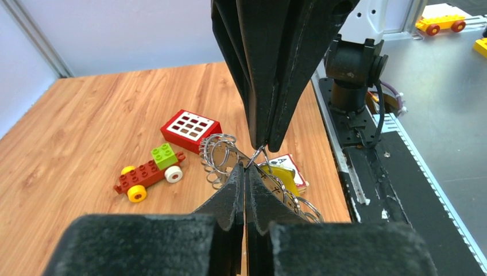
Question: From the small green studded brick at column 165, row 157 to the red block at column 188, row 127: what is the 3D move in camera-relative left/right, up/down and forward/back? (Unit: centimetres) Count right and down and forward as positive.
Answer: [2.3, -5.1, 6.0]

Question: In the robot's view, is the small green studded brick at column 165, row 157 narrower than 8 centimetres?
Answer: yes

